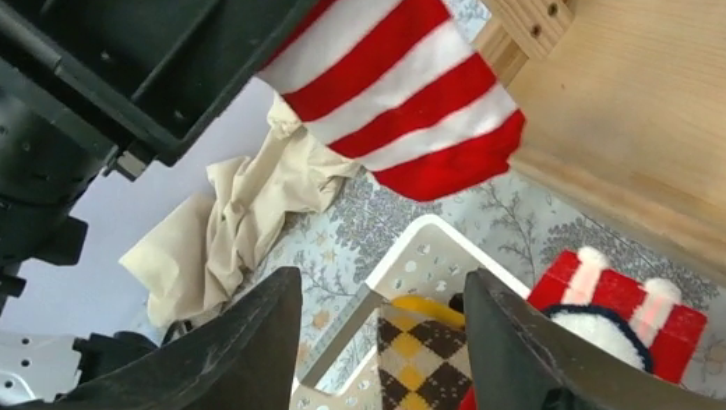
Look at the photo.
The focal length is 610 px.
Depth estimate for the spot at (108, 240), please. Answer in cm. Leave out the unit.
78.8
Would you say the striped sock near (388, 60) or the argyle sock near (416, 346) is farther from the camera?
argyle sock
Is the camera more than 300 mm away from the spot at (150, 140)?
no
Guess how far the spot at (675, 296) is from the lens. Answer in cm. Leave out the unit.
24.6
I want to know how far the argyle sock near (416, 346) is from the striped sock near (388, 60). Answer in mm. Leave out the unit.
147
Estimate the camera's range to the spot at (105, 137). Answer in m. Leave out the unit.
0.211
